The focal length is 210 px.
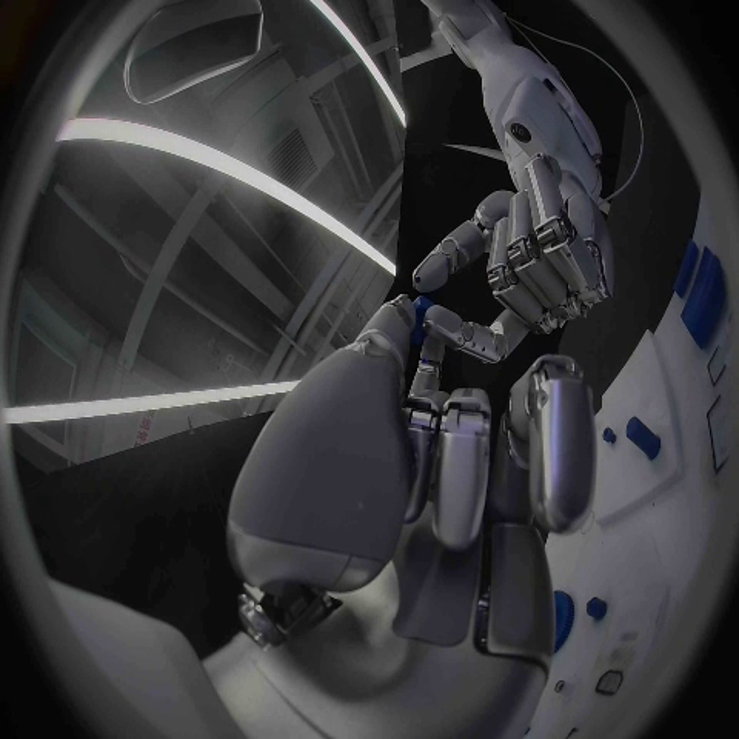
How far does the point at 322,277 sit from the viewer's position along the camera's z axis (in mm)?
2909

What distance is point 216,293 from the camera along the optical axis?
1.909 metres

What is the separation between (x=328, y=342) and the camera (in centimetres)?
344.8

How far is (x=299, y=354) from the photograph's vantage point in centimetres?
326.1

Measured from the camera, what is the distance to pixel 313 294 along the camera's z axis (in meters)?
2.940

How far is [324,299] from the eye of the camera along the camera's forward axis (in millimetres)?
3023

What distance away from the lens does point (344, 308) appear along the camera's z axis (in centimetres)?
330.9

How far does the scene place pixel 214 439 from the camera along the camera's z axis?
3.190 feet
